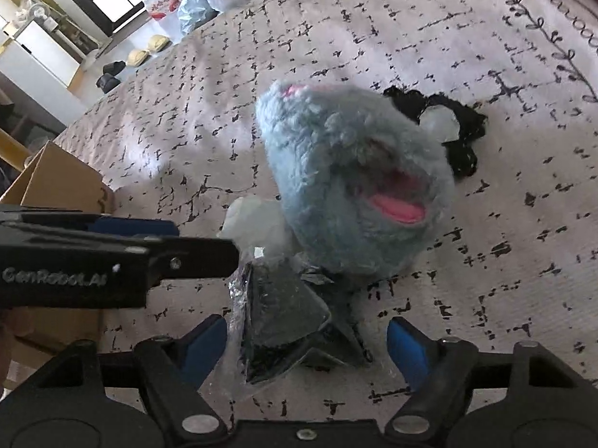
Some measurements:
Query: Please compute the straight-line distance between the box at [55, 179] and the light blue plush toy at [364, 179]. (Unit: metres) Digits only.
Result: 0.286
Query: Which is nearer in depth, the box at [55, 179] or the light blue plush toy?
Result: light blue plush toy
Query: Would the light blue plush toy go between two walls 0.18 meters apart? Return a boolean.
Result: true
